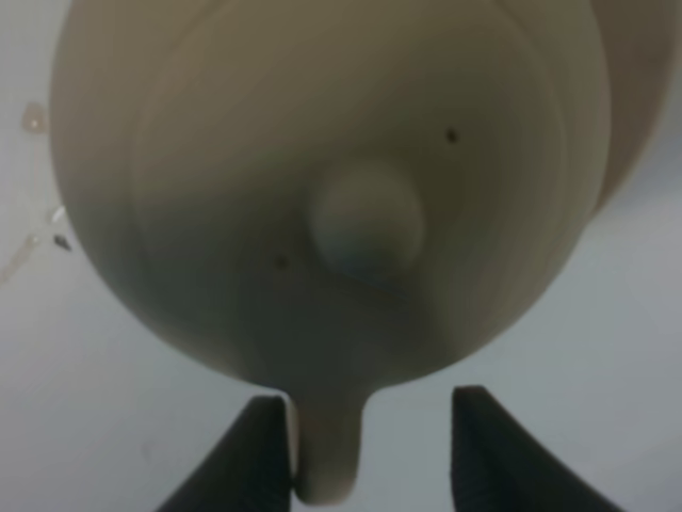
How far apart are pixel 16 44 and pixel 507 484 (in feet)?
0.438

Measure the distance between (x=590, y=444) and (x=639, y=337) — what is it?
41mm

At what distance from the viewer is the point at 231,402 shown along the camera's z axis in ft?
0.617

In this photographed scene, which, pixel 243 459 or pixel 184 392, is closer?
pixel 243 459

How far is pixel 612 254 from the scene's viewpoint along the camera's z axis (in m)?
0.174

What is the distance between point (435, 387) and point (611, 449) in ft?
0.205

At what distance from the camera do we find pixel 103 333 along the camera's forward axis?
179 mm

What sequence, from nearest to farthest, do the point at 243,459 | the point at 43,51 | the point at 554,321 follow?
the point at 243,459, the point at 43,51, the point at 554,321

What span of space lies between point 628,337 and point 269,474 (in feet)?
0.423

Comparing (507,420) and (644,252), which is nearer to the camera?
(507,420)

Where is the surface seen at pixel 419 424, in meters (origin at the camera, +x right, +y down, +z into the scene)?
(0.024, 0.050, 0.196)

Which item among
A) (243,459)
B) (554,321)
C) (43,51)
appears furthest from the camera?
(554,321)

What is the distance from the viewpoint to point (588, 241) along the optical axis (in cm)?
17.3

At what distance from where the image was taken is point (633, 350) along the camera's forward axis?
0.617 ft

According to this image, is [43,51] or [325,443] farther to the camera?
[43,51]

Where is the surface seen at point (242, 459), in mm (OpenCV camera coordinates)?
(-14, 28, 92)

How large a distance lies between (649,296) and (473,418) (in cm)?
10.3

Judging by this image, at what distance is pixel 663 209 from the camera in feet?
0.548

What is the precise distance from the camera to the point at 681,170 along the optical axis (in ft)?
0.531

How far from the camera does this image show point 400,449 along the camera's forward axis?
0.201m

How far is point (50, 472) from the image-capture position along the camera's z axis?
205 millimetres

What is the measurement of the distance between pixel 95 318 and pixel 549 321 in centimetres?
12.7

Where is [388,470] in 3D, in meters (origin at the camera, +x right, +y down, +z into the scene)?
(0.016, 0.067, 0.206)
